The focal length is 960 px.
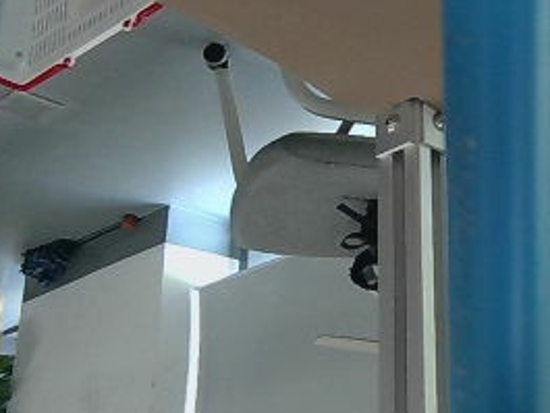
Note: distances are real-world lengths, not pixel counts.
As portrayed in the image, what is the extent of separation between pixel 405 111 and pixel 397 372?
138 mm

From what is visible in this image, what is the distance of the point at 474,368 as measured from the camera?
4.15 inches

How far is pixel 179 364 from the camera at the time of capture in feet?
9.551

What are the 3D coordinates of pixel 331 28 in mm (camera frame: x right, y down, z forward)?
(26, -83, 446)

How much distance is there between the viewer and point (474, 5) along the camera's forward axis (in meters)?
0.096

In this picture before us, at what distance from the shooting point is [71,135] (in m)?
2.660

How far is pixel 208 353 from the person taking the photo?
280.5 cm

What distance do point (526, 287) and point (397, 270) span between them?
1.247ft

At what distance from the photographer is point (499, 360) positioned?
103 millimetres

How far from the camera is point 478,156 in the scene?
0.326ft

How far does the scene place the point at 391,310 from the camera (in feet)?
1.571

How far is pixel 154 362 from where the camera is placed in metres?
2.889

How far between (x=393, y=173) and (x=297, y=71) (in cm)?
7.3

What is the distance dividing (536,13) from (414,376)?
379 millimetres

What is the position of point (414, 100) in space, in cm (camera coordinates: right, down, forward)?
(7.3, -5.6, 50.2)

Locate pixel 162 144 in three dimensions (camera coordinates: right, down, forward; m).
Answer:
(-0.298, -0.169, 2.667)
